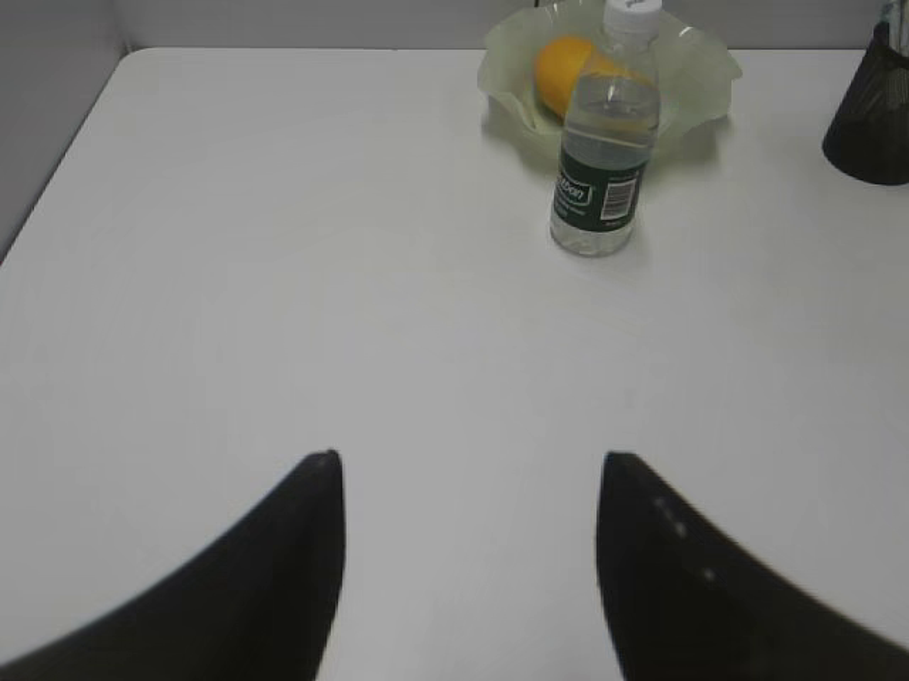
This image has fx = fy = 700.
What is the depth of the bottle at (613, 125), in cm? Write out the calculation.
Real size ≈ 5.6 cm
Edges: (566, 117), (656, 133)
Size in pixels = sqrt((656 - 566)^2 + (133 - 117)^2) = 91 px
Depth = focal length * real size / size in pixels = 700 * 5.6 / 91 = 43.1 cm
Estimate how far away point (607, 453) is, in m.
0.392
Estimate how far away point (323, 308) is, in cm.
46.2
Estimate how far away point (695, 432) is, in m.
0.401
